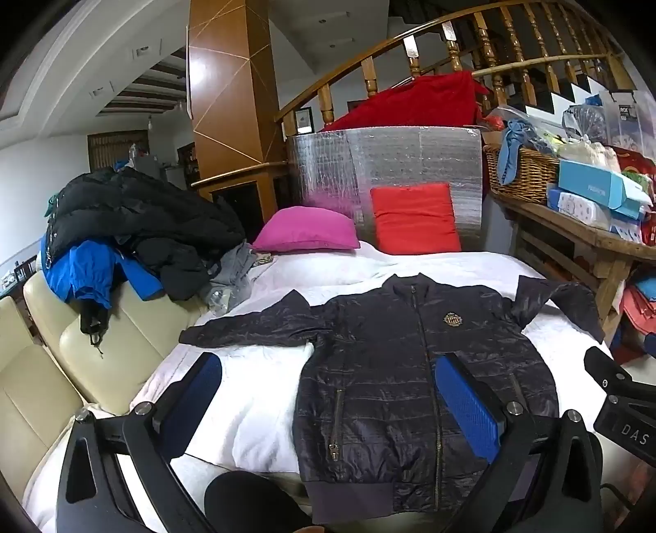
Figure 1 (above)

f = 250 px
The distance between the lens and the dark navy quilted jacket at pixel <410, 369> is 452 mm.
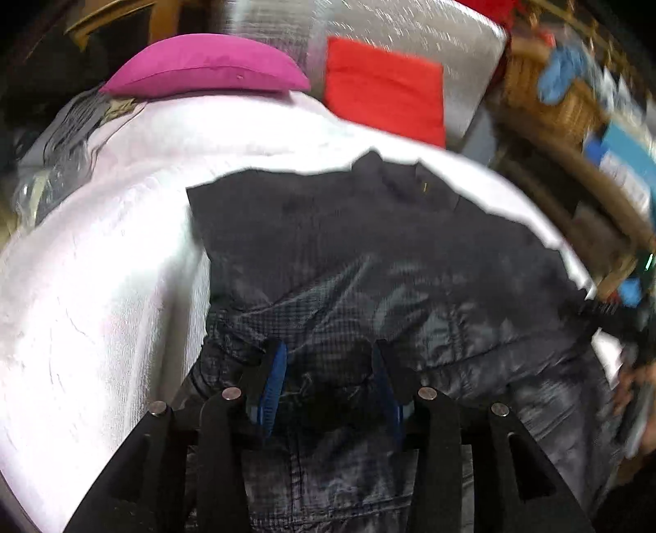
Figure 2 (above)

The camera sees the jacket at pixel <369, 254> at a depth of 199 mm.
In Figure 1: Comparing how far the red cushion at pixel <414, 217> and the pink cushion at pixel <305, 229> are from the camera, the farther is the red cushion.
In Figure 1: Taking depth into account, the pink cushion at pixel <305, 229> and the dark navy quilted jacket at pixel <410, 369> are 625 mm apart.
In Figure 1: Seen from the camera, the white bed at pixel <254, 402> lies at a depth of 448 mm.
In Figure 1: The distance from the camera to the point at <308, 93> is 1078 mm.
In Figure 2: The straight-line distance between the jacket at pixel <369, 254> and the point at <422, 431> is 151 mm.
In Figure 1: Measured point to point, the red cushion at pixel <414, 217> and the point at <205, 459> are 1175 mm apart.
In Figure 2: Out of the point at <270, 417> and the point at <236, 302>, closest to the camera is the point at <270, 417>.
